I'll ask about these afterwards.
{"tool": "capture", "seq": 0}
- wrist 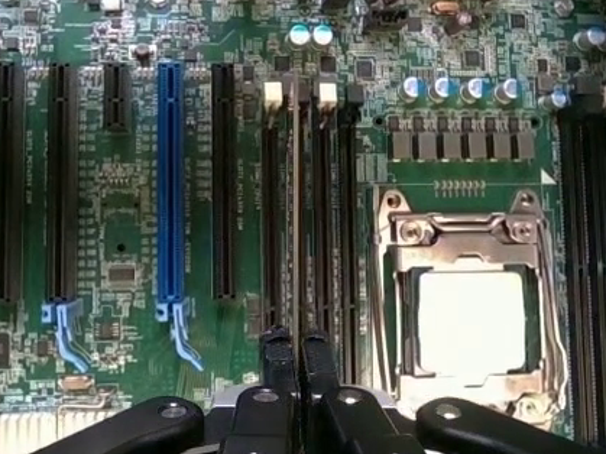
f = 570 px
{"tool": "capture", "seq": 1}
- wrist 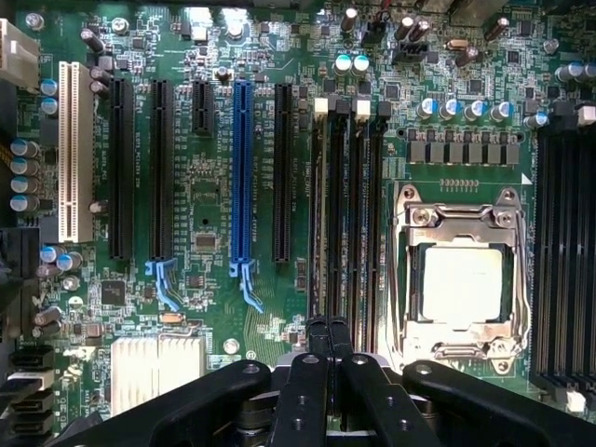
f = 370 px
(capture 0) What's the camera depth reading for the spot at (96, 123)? 21.3 cm
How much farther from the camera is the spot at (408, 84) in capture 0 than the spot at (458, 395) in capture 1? 13.5 cm
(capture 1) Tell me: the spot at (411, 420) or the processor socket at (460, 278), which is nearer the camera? the spot at (411, 420)
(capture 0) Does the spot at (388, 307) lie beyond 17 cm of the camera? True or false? true
